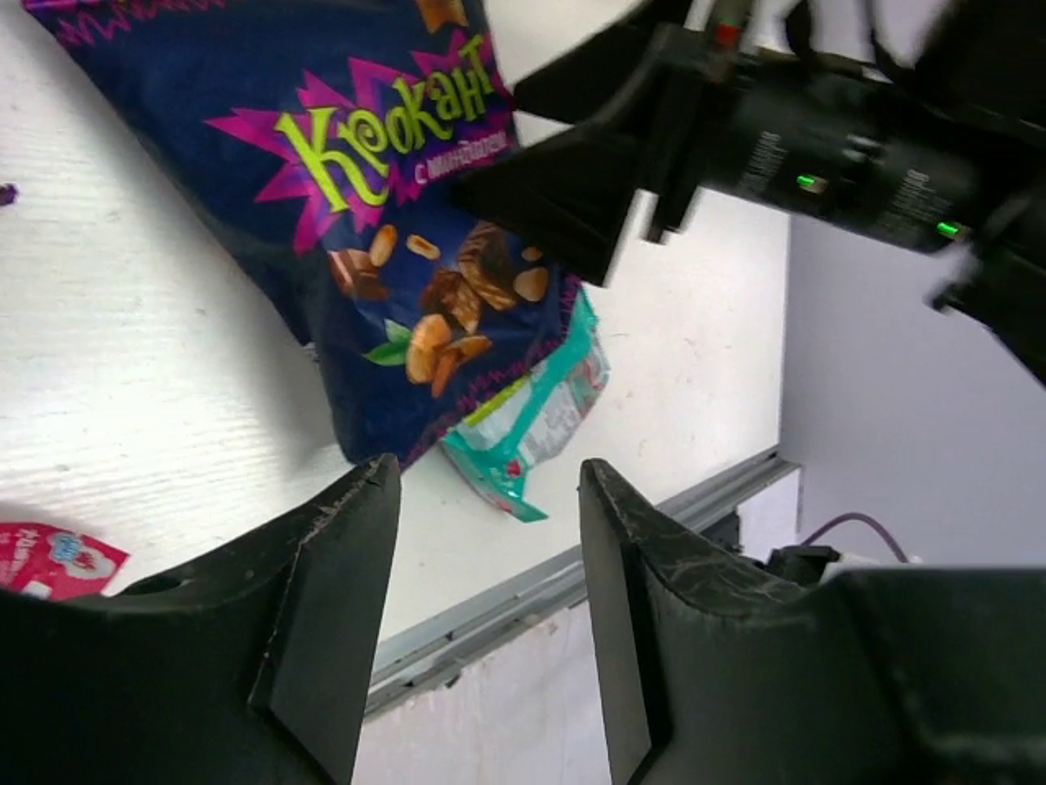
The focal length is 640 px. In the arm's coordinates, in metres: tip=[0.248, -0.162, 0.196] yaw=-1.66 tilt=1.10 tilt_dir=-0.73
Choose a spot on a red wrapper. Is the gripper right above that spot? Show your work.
Red wrapper: pixel (49, 563)
Where the gripper would land: (174, 413)
Error right in the image ≈ -0.050 m
Error up in the image ≈ -0.049 m
Image right, in the arm's axes = (cos(yaw), sin(yaw)) = (cos(-1.66), sin(-1.66)) = (-0.089, -0.996)
Image up, in the arm's axes = (-sin(yaw), cos(yaw)) = (0.996, -0.089)
Move = error right × image right + error up × image up = -0.050 × (-0.089, -0.996) + (-0.049) × (0.996, -0.089) = (-0.044, 0.054) m
Goal = tip + move = (0.248, -0.162) + (-0.044, 0.054) = (0.204, -0.108) m
Length of the move = √((-0.044)² + 0.054²) = 0.070 m
Lined up (within 0.02 m)? 0.070 ≥ 0.02, so no
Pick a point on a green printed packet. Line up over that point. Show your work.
Green printed packet: pixel (525, 426)
Where the gripper would land: (174, 413)
Error right in the image ≈ 0.185 m
Error up in the image ≈ -0.021 m
Image right, in the arm's axes = (cos(yaw), sin(yaw)) = (cos(-1.66), sin(-1.66)) = (-0.089, -0.996)
Image up, in the arm's axes = (-sin(yaw), cos(yaw)) = (0.996, -0.089)
Move = error right × image right + error up × image up = 0.185 × (-0.089, -0.996) + (-0.021) × (0.996, -0.089) = (-0.037, -0.182) m
Goal = tip + move = (0.248, -0.162) + (-0.037, -0.182) = (0.211, -0.344) m
Length of the move = √((-0.037)² + (-0.182)²) = 0.186 m
Lined up already (within 0.02 m)? 0.186 ≥ 0.02, so no
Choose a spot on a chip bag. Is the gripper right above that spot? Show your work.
Chip bag: pixel (317, 126)
Where the gripper would land: (174, 413)
Error right in the image ≈ 0.030 m
Error up in the image ≈ 0.110 m
Image right, in the arm's axes = (cos(yaw), sin(yaw)) = (cos(-1.66), sin(-1.66)) = (-0.089, -0.996)
Image up, in the arm's axes = (-sin(yaw), cos(yaw)) = (0.996, -0.089)
Move = error right × image right + error up × image up = 0.030 × (-0.089, -0.996) + 0.110 × (0.996, -0.089) = (0.107, -0.040) m
Goal = tip + move = (0.248, -0.162) + (0.107, -0.040) = (0.355, -0.202) m
Length of the move = √(0.107² + (-0.040)²) = 0.114 m
Lined up (within 0.02 m)? 0.114 ≥ 0.02, so no
